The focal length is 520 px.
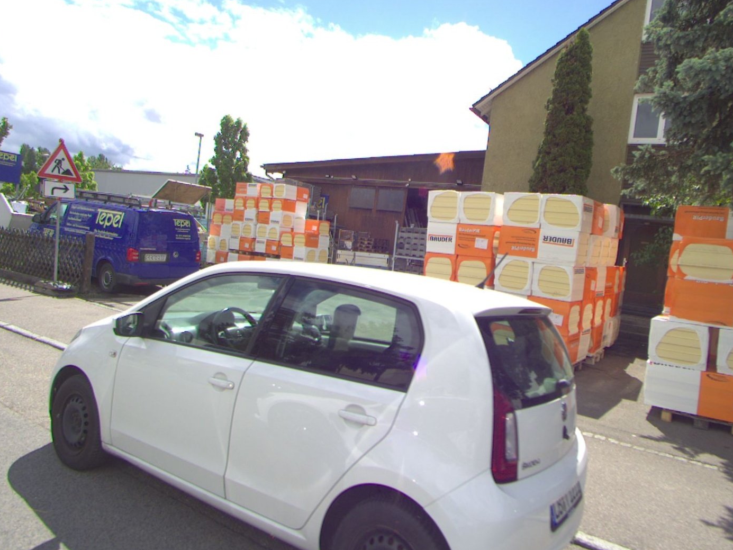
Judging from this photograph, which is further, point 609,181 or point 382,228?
point 382,228

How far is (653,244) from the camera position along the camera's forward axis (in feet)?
35.1

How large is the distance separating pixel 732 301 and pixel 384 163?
63.9 feet

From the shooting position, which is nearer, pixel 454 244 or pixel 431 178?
pixel 454 244

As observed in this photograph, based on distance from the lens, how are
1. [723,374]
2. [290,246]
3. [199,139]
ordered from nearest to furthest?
1. [723,374]
2. [290,246]
3. [199,139]

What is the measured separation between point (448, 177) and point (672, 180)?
15.6 metres

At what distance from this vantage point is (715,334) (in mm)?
6538

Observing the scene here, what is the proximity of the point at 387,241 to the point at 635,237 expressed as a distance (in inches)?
444

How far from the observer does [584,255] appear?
7371 mm

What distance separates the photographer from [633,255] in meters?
11.1

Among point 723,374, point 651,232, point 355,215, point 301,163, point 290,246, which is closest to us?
point 723,374

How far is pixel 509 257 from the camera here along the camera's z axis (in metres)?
7.76

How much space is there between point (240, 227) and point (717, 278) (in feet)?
55.0

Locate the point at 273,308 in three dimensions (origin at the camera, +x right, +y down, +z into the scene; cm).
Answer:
(-46, 16, 264)

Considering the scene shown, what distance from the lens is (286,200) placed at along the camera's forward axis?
1878 cm

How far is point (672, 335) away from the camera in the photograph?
572 cm

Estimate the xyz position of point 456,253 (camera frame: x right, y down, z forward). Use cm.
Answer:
(145, -34, 828)

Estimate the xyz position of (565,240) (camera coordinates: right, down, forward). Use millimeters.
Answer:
(2805, -468, 7156)

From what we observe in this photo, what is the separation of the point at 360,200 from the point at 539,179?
12708 millimetres

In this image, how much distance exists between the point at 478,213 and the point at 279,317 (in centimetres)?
591

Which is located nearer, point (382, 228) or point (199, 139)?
point (382, 228)

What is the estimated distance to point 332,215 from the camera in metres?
25.0

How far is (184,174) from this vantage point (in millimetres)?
67770
